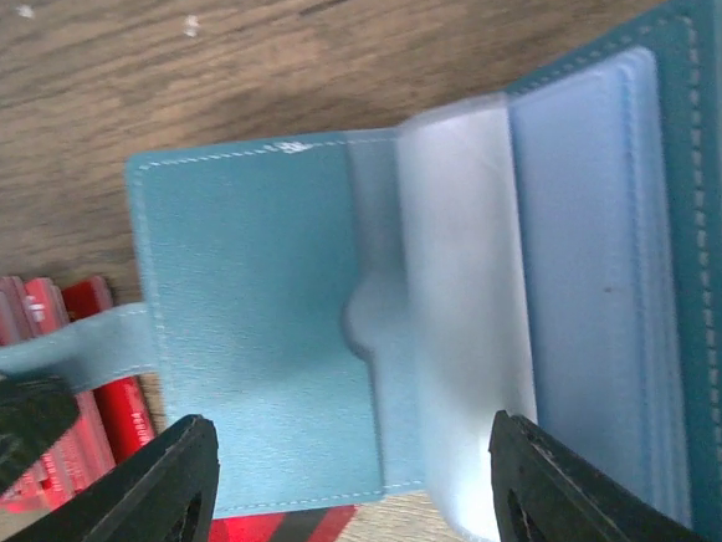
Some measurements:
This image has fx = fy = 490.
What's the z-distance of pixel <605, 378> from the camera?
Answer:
It's 8.4 cm away.
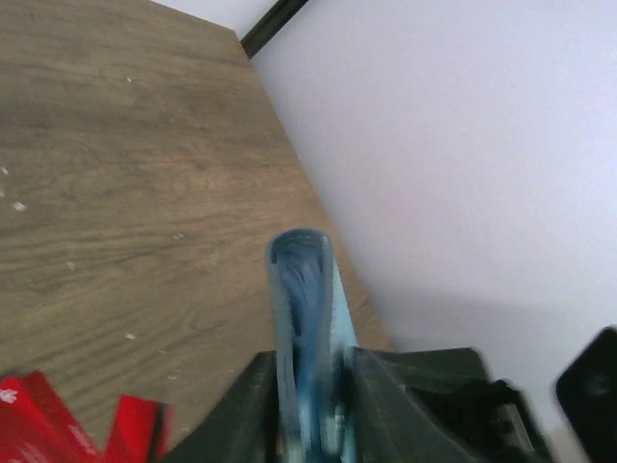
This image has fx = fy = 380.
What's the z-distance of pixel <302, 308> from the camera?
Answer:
It's 9.6 cm away.
